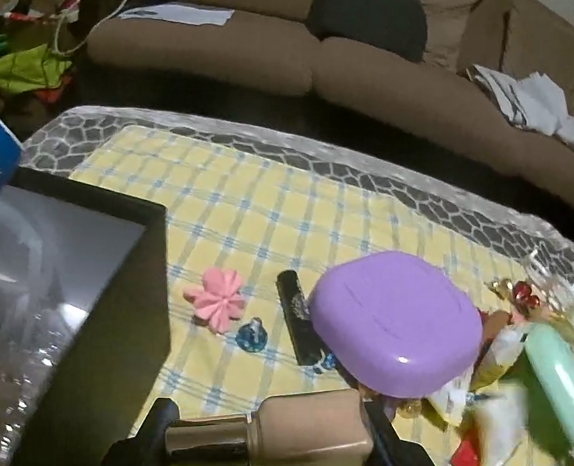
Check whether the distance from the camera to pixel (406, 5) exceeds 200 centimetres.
No
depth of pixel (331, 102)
Roughly 90.2 centimetres from the viewpoint.
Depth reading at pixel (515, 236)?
About 45.7 centimetres from the camera.
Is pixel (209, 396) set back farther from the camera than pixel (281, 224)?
No
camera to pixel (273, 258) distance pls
The camera is 30.8 centimetres from pixel (273, 258).
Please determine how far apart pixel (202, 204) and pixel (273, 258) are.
I'd say 8.8 centimetres.
